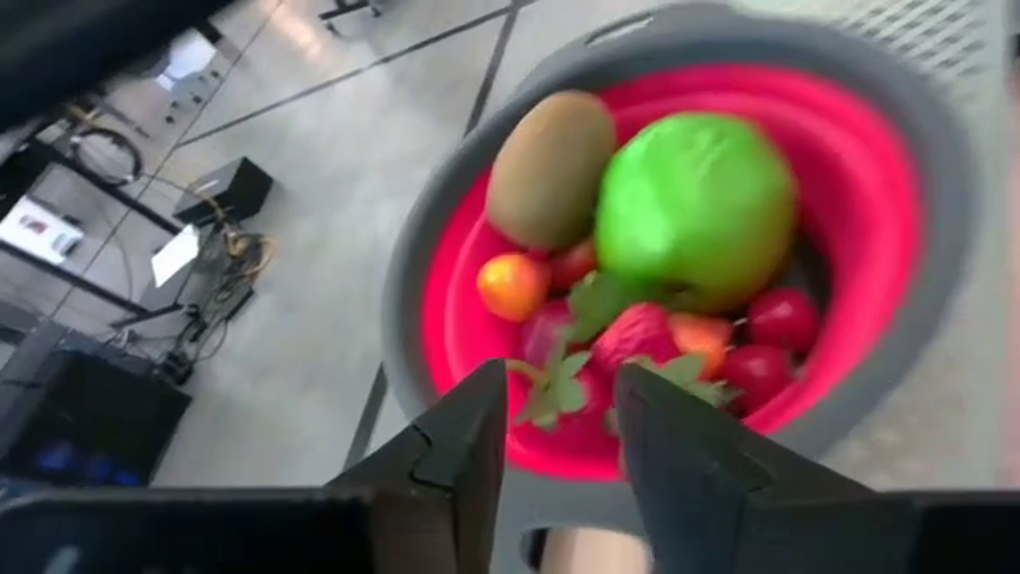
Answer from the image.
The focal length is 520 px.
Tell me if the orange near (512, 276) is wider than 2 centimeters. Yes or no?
yes
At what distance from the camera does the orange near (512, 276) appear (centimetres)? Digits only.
22.3
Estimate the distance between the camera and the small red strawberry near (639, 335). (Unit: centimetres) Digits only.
17.5
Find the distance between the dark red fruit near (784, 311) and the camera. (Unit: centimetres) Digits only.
18.9
